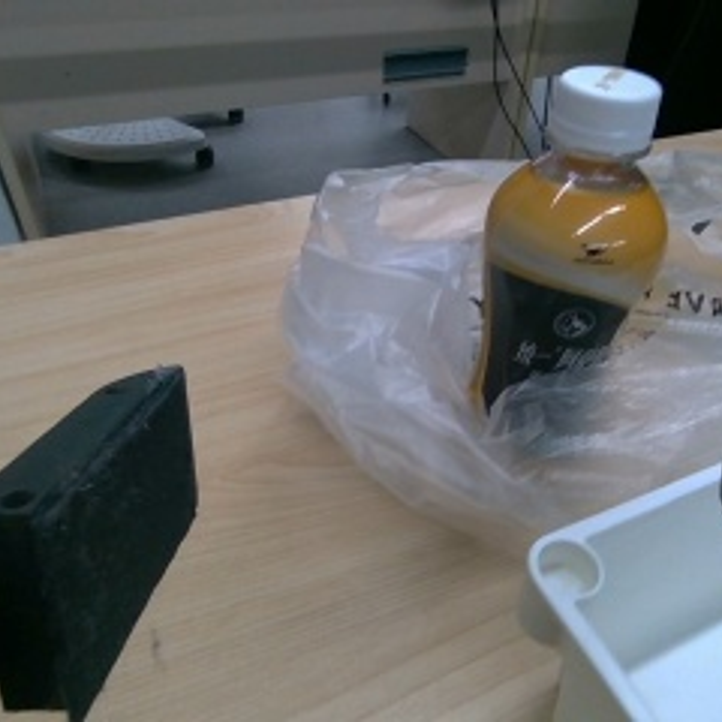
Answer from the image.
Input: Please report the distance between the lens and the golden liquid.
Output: approx. 19.5 centimeters
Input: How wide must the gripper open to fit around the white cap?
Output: approx. 2.8 centimeters
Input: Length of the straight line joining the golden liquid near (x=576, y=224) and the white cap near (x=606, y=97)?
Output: approx. 3.6 centimeters
